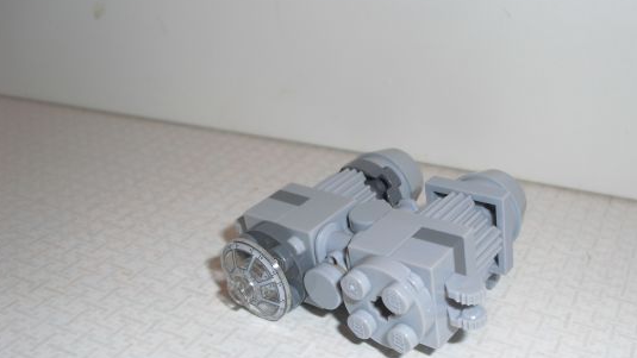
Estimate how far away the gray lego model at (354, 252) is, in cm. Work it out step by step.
Endpoints: (219, 255), (513, 255)
Actual size: about 5.6 cm
Size in pixels = 513 - 219 = 294 px
Focal length: about 790 px
Depth = focal length * actual size / size in pixels = 790 * 5.6 / 294 = 15.0 cm
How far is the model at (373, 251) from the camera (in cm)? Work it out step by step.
Endpoints: (222, 251), (512, 251)
Actual size: about 5.5 cm
Size in pixels = 512 - 222 = 290 px
Depth = focal length * actual size / size in pixels = 790 * 5.5 / 290 = 15.0 cm
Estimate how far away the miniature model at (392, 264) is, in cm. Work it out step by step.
Endpoints: (221, 252), (513, 250)
Actual size: about 5.5 cm
Size in pixels = sqrt((513 - 221)^2 + (252 - 250)^2) = 292 px
Depth = focal length * actual size / size in pixels = 790 * 5.5 / 292 = 14.9 cm
